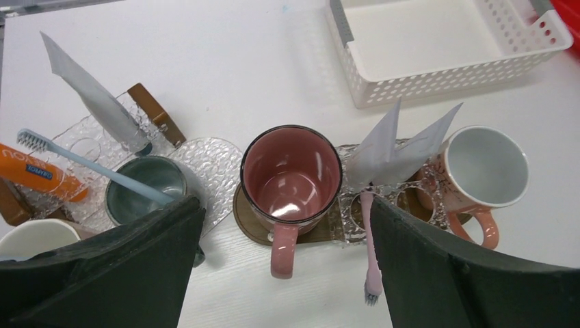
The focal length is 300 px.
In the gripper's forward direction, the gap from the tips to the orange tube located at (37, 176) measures 9.4 centimetres.
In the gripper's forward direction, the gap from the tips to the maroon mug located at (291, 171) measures 14.1 centimetres.
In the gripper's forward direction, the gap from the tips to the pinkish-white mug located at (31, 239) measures 3.0 centimetres.
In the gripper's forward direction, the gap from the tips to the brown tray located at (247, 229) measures 8.2 centimetres.
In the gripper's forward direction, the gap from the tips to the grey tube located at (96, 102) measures 13.5 centimetres.
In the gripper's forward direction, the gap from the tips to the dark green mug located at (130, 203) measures 8.2 centimetres.
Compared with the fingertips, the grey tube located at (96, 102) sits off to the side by 18.1 centimetres to the left.
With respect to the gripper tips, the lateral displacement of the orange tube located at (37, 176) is 25.3 centimetres to the left.
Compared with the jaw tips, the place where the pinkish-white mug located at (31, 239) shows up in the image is lower.
